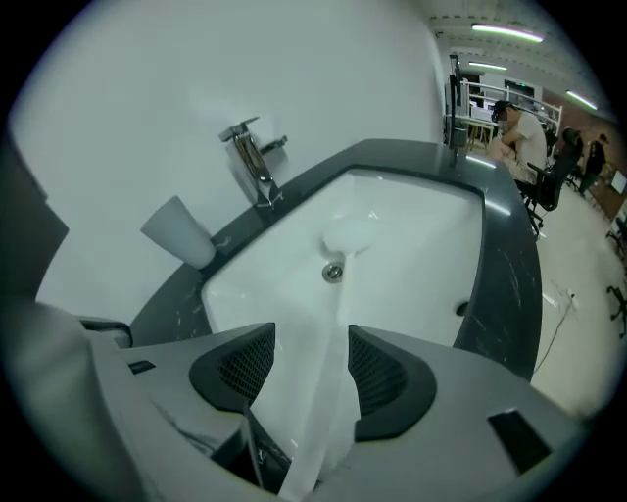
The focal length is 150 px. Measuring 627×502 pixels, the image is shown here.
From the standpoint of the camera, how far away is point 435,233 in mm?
256

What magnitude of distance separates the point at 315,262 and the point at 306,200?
0.14m

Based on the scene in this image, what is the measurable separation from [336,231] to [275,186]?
0.17m

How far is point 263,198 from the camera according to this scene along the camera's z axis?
0.30 m

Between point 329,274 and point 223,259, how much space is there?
225mm

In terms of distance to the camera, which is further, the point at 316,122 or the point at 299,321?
the point at 316,122

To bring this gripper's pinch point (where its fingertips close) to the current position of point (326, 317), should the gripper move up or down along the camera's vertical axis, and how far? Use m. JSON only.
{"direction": "down", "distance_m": 0.081}

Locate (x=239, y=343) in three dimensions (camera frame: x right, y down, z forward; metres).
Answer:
(-0.041, 0.052, 0.070)

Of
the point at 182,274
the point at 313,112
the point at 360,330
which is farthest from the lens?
the point at 313,112

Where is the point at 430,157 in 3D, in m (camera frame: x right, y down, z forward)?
(0.317, -0.252, 0.298)

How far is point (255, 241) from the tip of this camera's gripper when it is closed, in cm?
20.7

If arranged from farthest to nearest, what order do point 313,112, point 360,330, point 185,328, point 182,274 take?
point 313,112, point 182,274, point 185,328, point 360,330

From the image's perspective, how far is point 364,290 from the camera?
0.29 m

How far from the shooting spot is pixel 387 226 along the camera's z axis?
1.066 feet

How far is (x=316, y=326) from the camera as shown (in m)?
0.28

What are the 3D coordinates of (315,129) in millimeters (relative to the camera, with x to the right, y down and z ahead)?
(9, -367, 377)

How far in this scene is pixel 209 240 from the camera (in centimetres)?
24.5

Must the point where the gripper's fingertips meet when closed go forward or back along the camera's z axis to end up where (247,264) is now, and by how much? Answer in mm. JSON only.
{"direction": "forward", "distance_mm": 164}

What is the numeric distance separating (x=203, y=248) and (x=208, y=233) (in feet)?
0.33

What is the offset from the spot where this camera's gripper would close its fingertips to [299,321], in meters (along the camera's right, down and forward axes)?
(-0.021, 0.089, 0.175)

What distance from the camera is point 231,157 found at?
24.6 centimetres

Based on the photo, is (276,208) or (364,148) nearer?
(276,208)

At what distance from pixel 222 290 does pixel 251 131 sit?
0.35m

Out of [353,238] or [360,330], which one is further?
[353,238]

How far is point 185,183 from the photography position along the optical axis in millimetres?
232

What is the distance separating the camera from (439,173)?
9.43 inches

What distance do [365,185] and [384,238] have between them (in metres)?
0.15
